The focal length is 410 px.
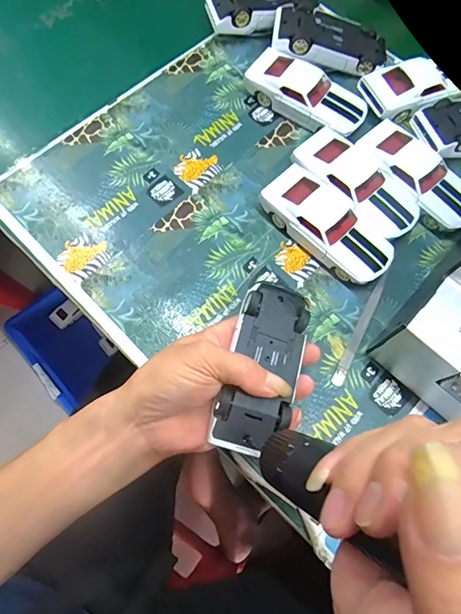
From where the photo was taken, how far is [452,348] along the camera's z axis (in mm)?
276

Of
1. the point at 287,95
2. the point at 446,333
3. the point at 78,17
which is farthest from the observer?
the point at 78,17

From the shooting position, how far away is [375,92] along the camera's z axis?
41.9 cm

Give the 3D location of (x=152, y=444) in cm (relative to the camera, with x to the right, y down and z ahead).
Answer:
(-5.2, 9.1, 26.8)

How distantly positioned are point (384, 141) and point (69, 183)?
31.0 cm

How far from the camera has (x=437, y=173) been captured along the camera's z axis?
38.8 cm

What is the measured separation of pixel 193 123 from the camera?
43.0 centimetres

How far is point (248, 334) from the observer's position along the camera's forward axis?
299 millimetres

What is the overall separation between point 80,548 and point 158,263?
12.32 inches

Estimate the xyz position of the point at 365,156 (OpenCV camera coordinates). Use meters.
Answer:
(0.126, -0.141, 0.383)

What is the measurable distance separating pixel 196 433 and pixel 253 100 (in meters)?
0.356

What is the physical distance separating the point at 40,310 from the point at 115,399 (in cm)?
89.4

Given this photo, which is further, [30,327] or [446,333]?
[30,327]

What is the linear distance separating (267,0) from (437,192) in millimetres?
284

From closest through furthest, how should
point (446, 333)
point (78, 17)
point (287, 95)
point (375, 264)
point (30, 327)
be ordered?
point (446, 333), point (375, 264), point (287, 95), point (78, 17), point (30, 327)

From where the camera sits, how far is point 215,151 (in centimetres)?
42.1

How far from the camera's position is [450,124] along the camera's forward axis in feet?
1.292

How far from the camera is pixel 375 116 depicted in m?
0.419

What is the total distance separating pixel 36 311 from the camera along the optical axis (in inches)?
41.62

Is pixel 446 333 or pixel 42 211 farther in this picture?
pixel 42 211

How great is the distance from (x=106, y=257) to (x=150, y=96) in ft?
0.643

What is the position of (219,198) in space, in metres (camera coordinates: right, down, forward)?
(-0.011, -0.107, 0.403)
